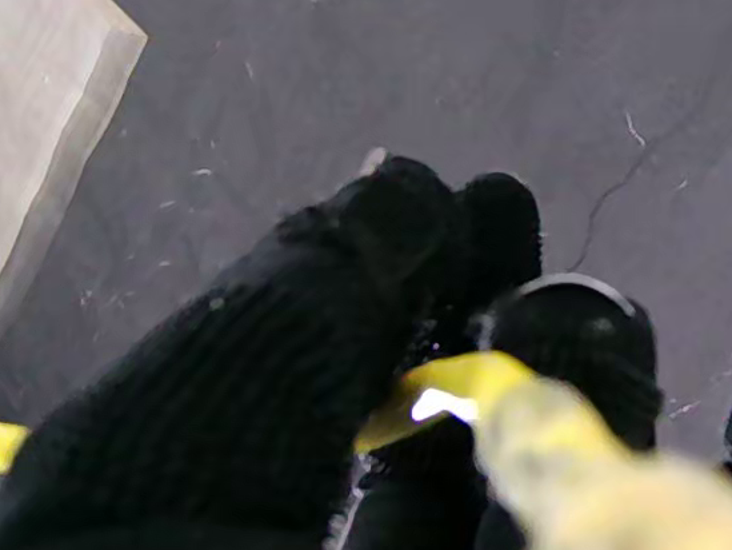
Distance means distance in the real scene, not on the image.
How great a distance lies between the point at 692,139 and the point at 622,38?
102mm

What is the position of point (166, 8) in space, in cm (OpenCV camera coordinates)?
(-20.9, -29.0, 85.2)

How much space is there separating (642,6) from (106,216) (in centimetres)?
68.8

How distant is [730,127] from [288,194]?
0.45 meters

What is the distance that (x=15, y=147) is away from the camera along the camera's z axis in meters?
1.05

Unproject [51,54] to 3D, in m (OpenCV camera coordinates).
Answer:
(-0.370, -0.269, 0.979)

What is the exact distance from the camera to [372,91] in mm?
712

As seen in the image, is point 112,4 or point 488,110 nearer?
point 488,110

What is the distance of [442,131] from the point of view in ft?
2.21

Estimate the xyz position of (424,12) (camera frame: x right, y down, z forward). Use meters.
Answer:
(0.056, -0.240, 0.666)

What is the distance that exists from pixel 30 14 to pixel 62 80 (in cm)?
9.4

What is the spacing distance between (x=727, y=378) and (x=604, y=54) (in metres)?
0.29

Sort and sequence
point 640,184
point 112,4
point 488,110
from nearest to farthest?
point 640,184, point 488,110, point 112,4

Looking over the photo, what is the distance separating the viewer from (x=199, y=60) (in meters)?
0.84

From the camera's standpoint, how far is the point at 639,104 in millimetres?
562

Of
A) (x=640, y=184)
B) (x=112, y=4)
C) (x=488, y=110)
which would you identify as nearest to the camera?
(x=640, y=184)

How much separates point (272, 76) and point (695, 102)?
0.43 m

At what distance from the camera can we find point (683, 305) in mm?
565

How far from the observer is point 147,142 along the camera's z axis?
0.91 m

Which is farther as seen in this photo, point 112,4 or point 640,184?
point 112,4

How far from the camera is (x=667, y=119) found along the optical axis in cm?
55.0

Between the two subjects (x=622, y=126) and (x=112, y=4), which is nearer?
(x=622, y=126)

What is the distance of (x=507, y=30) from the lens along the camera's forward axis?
0.62 metres
